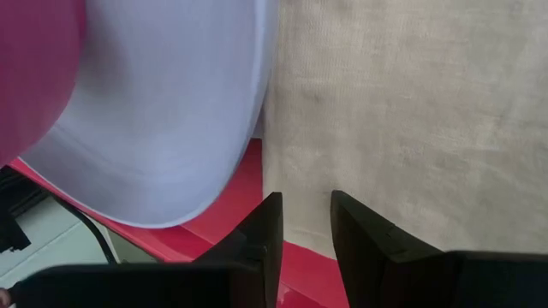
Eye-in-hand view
move needed by the fingertips to reach the napkin at pixel (402, 112), gripper frame
I need it in inches. Tell me briefly.
=> 1.1 inches right, 1.5 inches up and 0.3 inches back to reach the napkin at pixel (402, 112).
wrist view, how much up or down to line the jaws with the plate at pixel (172, 112) in inches? Tell me briefly.
=> Go 1.1 inches up.
For alignment with the plate at pixel (172, 112), would you move the gripper left or right? Tell me briefly.
=> I'd say left.
How far does the hand have to reach forward to get level with the plate at pixel (172, 112) in inches? Tell me briefly.
=> It's 1.5 inches.
